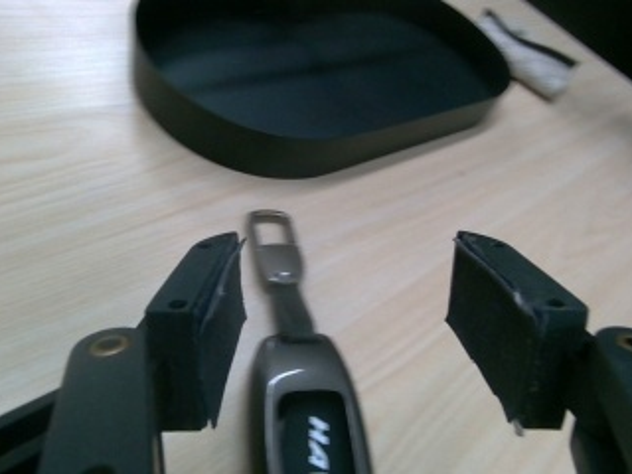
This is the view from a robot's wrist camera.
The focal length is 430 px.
Between the point at (380, 220) and the point at (623, 170), the more distant from the lens is the point at (623, 170).
Weighing the point at (139, 283) against the point at (433, 202) for camera distance, the nearer is the point at (139, 283).
The point at (158, 76) appears at a camera distance of 197 mm.
The point at (249, 170) has a depth from the camera of 217 mm.
The point at (380, 220) lies at a distance from the point at (249, 170) of about 74 mm.
